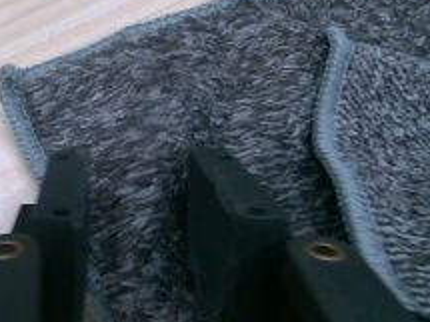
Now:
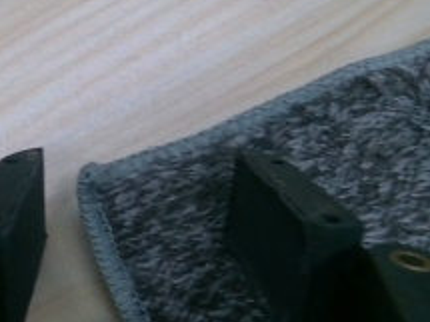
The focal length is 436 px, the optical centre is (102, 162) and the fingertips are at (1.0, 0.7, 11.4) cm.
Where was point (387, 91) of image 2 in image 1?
[263, 6]
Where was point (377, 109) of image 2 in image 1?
[254, 20]
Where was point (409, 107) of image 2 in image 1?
[281, 17]
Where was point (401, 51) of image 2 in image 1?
out of view
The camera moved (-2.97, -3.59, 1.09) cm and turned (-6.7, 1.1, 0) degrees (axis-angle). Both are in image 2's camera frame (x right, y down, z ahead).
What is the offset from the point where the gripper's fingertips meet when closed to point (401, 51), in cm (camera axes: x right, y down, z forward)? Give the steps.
Match in image 1: out of view, so can't triangulate
Depth ≈ 12.6 cm
Right of the camera = (x − centre x) × depth / focal length = (401 − 102) × 12.6 / 436 = 8.6 cm
Down from the camera = (y − centre y) × depth / focal length = (51 − 162) × 12.6 / 436 = -3.2 cm
Offset = (right, down, depth) − fingertips = (8.6, -3.2, 12.6) − (1.0, 0.7, 11.4) = (7.6, -3.9, 1.2) cm
Is that point where the fingertips would close? no
